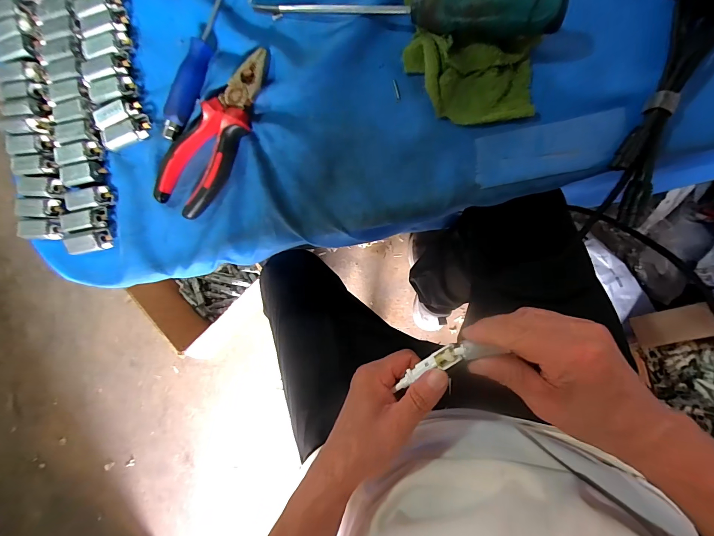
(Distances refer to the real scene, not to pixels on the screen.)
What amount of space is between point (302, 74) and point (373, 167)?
4.14 inches

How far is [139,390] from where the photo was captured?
102.3 centimetres

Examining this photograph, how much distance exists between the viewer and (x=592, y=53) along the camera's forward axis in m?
0.254

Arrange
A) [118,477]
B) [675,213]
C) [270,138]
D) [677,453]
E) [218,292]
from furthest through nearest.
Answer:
1. [118,477]
2. [218,292]
3. [675,213]
4. [270,138]
5. [677,453]

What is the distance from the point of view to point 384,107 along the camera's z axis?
11.08 inches

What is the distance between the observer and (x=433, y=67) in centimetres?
26.2

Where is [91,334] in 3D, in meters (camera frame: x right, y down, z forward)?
(-0.834, 0.210, 1.029)

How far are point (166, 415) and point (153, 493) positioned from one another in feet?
0.856

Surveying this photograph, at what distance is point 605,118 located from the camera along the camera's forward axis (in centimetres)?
25.0

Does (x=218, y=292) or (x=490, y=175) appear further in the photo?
(x=218, y=292)

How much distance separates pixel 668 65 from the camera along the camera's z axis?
0.238 meters

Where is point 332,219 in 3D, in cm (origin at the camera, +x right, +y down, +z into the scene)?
(-2.2, -4.2, 28.6)

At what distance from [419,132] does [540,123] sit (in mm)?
96

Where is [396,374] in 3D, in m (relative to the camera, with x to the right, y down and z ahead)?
(0.033, 0.089, 0.273)

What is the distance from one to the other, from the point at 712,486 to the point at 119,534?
148.0 cm

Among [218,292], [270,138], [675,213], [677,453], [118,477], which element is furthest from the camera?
[118,477]

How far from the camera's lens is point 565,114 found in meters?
0.258

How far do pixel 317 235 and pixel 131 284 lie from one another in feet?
0.634

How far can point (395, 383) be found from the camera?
273 mm

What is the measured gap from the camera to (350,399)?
0.895ft

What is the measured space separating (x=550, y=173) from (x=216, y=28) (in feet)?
1.044

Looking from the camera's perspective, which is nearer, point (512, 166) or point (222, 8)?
point (512, 166)
